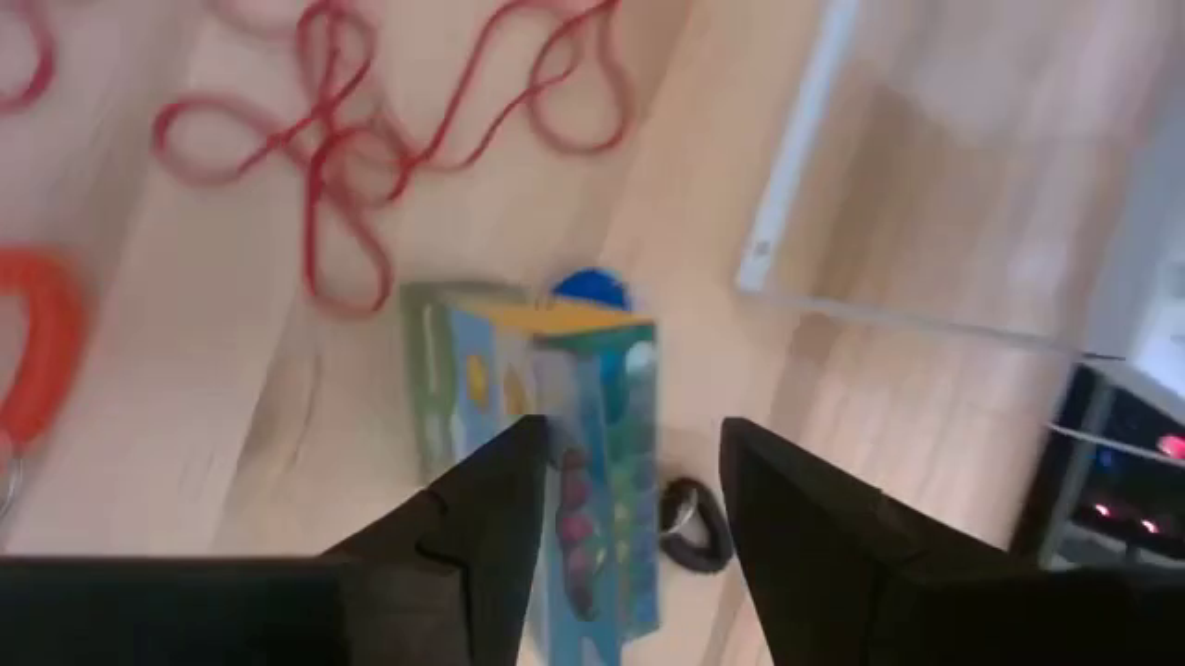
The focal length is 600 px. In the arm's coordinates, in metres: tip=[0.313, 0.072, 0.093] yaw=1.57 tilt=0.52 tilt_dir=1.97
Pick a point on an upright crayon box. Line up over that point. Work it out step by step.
Upright crayon box: pixel (561, 435)
Going straight down, the gripper lands at: (644, 441)
Gap right in the picture ~ -0.015 m
Gap up in the picture ~ 0.002 m
Picture right, in the arm's axes = (cos(yaw), sin(yaw)) = (cos(1.57), sin(1.57)) = (0.001, 1.000)
Picture up, in the arm's axes = (-sin(yaw), cos(yaw)) = (-1.000, 0.001)
Move = gap right * picture right + gap up * picture up = -0.015 * (0.001, 1.000) + 0.002 * (-1.000, 0.001) = (-0.002, -0.015) m
New position = tip + move = (0.313, 0.072) + (-0.002, -0.015) = (0.311, 0.057) m
Distance to move = sqrt((-0.002)**2 + (-0.015)**2) = 0.015 m
Lined up before the move (within 0.02 m)? 0.015 < 0.02, so yes
